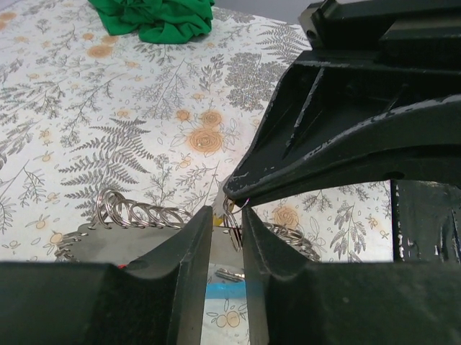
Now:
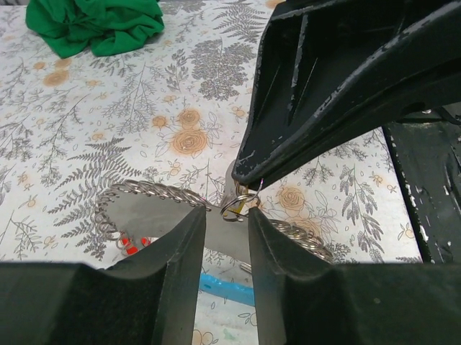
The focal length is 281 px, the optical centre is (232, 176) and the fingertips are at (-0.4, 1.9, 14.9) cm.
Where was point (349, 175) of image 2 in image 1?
[347, 211]
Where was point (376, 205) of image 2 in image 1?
[365, 246]
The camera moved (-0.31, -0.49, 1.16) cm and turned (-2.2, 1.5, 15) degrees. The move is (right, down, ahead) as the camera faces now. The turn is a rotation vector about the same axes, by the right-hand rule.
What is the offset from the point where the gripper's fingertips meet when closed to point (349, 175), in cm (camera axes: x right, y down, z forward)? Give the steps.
Same point in image 1: (347, 211)
Lens distortion: small
Corrected for the turn = (347, 211) rotated by (2.2, -1.5, -15) degrees = (342, 170)
Disparity in x = 342 - 349 = -7 px, too small to triangulate
Depth by eye ≈ 30.2 cm
Right of the camera ≈ 12.7 cm
Down from the camera ≈ 0.0 cm
From the fingertips = (right, down, depth) - fingertips = (12.7, 0.0, 30.2) - (-0.4, 1.9, 14.9) = (13.1, -1.9, 15.3) cm
Between the fingers? no
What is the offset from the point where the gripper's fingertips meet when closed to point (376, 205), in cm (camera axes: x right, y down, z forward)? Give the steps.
Same point in image 1: (365, 246)
Lens distortion: small
Corrected for the turn = (365, 246) rotated by (2.2, -1.5, -15) degrees = (367, 199)
Disparity in x = 367 - 376 = -9 px, too small to triangulate
Depth by eye ≈ 28.1 cm
Right of the camera = (x - centre x) * depth / focal length = (376 - 232) * 28.1 / 281 = 14.4 cm
Down from the camera = (y - centre y) * depth / focal length = (205 - 176) * 28.1 / 281 = 2.9 cm
From the fingertips = (right, down, depth) - fingertips = (14.4, 2.9, 28.1) - (-0.4, 1.9, 14.9) = (14.8, 1.0, 13.2) cm
Between the fingers? no
